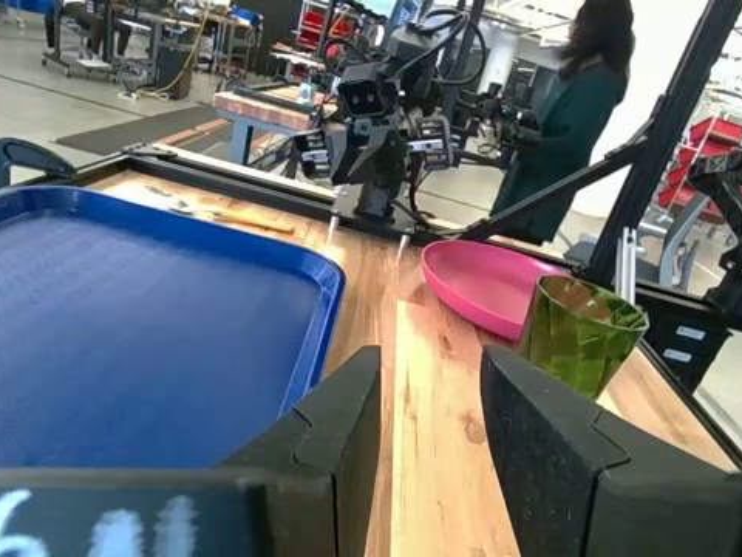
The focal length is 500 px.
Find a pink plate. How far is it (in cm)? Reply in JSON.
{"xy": [483, 277], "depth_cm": 70.7}
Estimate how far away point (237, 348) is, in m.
0.403
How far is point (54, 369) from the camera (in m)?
0.328
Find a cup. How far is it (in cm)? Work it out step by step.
Location: (585, 327)
Edges: (530, 302), (624, 360)
Size in the image = √((624 - 530)² + (360 - 302)²) = 110 px
True size ≈ 8.1 cm
Distance = focal length × true size / size in the image = 500 × 8.1 / 110 = 36.8 cm
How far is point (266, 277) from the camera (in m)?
0.535
